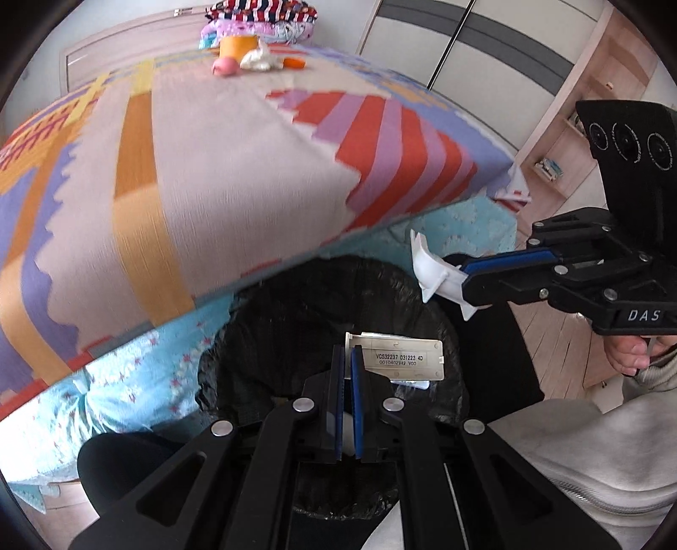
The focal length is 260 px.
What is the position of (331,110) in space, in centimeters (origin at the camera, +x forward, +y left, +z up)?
(18.0, 1.2, 15.1)

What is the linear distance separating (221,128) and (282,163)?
0.189 feet

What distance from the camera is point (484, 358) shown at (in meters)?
0.30

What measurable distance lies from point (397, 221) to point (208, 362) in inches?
7.38

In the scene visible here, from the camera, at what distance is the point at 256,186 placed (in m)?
0.11

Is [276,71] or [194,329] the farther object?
[194,329]

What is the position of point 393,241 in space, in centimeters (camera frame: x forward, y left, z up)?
(51.2, -9.6, 9.7)

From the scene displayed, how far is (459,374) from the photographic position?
23.3 cm

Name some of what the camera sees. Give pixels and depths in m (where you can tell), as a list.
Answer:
- bed (212, 148): 0.115 m
- wardrobe (466, 51)
- orange lid (294, 64)
- orange cup (237, 45)
- pink ball (224, 66)
- bracket (432, 271): 0.116 m

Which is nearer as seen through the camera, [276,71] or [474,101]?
[276,71]

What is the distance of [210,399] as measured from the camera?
0.511 ft

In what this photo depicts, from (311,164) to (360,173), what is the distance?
0.102ft

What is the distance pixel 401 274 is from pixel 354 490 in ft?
0.71

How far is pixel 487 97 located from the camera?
3.743 ft

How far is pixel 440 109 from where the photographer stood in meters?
0.31

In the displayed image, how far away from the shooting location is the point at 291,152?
0.13 m

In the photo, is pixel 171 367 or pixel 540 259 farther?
pixel 171 367

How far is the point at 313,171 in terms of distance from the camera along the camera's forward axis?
127 millimetres
